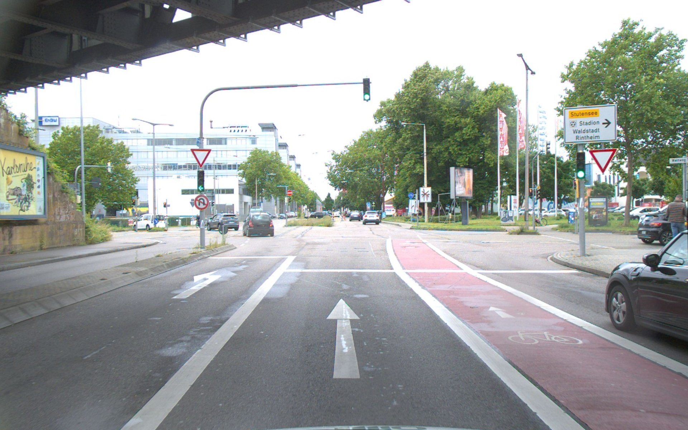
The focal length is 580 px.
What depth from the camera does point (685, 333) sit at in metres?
6.59

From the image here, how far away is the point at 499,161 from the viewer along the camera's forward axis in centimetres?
7669

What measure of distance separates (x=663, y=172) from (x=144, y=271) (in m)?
51.3

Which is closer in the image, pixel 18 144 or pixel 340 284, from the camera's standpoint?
pixel 340 284

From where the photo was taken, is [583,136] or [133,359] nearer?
[133,359]

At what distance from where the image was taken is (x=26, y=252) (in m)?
24.2

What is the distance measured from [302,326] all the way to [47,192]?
2194cm

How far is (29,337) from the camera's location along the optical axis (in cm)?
750

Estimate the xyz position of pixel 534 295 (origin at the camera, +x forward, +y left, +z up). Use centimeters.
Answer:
(1099, -352, -153)

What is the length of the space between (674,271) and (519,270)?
900 cm

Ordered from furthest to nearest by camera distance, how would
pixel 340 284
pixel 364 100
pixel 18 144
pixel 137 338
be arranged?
pixel 18 144, pixel 364 100, pixel 340 284, pixel 137 338

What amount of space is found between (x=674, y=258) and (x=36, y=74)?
14.9 meters

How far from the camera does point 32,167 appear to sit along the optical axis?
24404 millimetres

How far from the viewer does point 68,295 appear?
32.9ft

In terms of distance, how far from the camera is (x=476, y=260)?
1879 centimetres

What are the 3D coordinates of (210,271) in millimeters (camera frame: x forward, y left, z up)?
(15853, 3804, -1561)

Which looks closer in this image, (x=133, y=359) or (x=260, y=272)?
(x=133, y=359)

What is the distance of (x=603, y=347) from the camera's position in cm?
693

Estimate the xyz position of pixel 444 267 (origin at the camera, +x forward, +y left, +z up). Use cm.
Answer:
(1646, -271, -152)

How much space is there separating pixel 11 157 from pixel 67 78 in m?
10.1

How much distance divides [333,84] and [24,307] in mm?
15672

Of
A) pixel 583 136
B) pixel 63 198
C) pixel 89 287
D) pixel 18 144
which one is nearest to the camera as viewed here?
pixel 89 287

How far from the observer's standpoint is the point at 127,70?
1476cm
